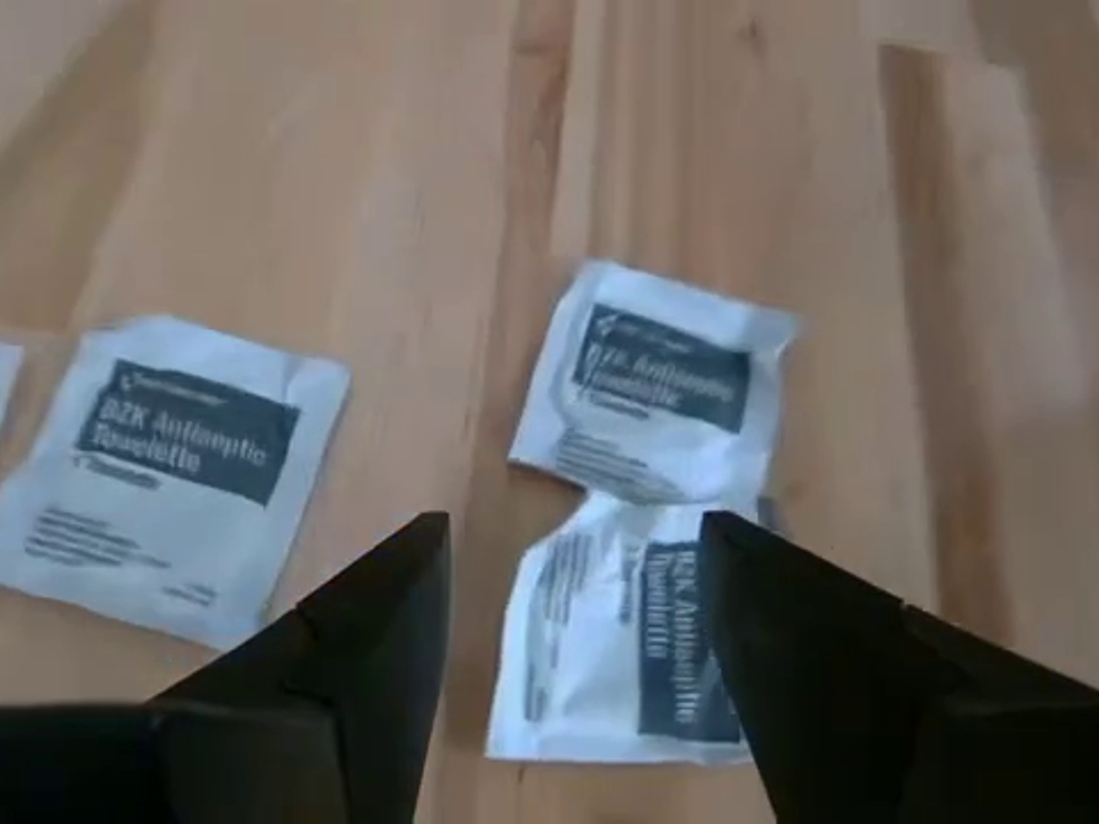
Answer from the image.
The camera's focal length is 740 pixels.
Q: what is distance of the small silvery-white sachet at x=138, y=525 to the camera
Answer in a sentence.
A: From the viewpoint of this photo, the small silvery-white sachet at x=138, y=525 is 5.1 inches away.
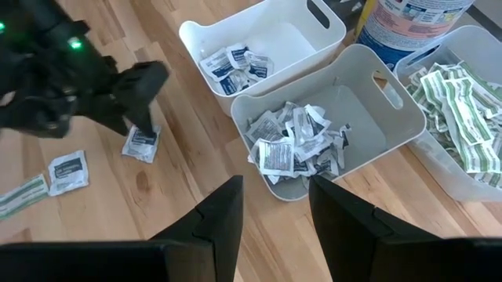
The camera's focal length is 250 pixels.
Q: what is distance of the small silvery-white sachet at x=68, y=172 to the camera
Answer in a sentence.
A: From the viewpoint of this photo, the small silvery-white sachet at x=68, y=172 is 14.0 inches away.
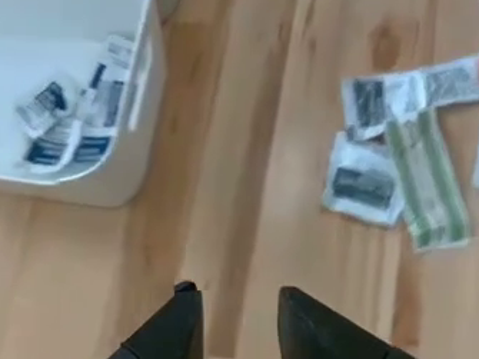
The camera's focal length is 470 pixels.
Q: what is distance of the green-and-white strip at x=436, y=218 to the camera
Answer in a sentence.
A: From the viewpoint of this photo, the green-and-white strip at x=436, y=218 is 11.0 inches away.
